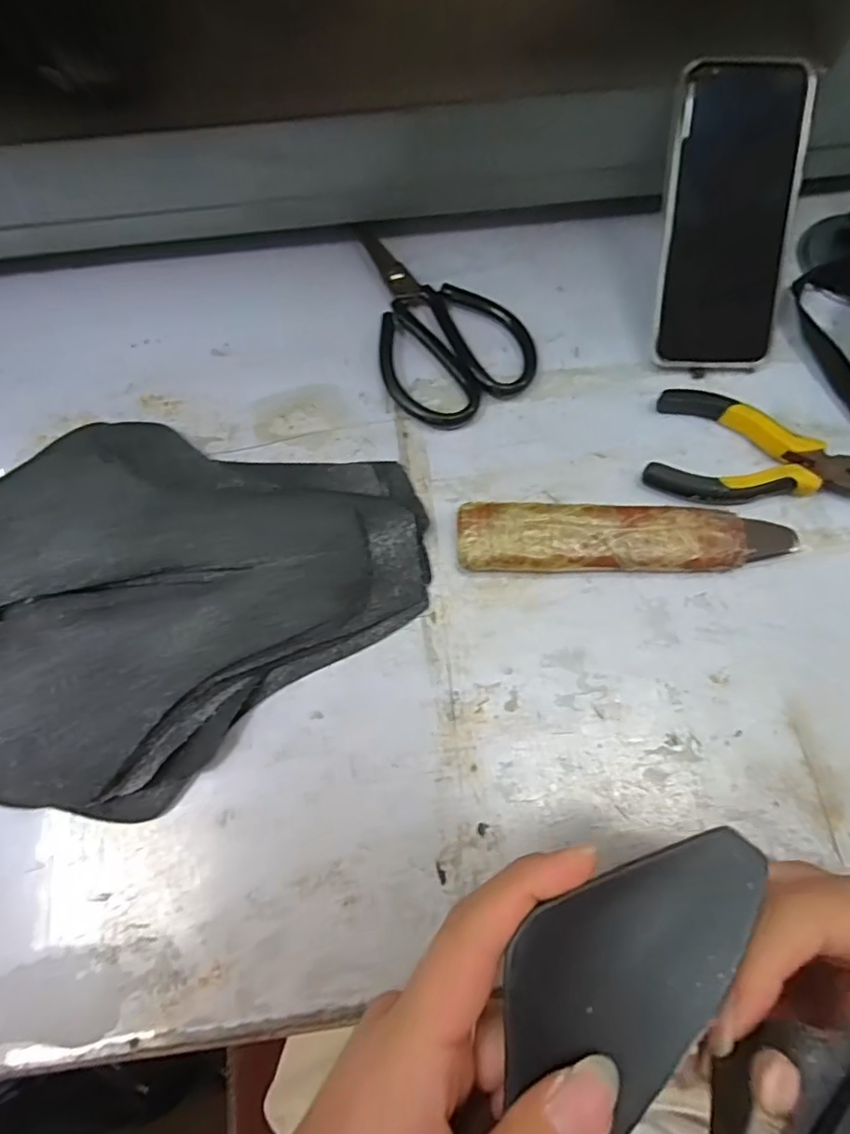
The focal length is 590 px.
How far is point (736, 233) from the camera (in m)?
0.35
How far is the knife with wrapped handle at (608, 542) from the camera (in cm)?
33.6
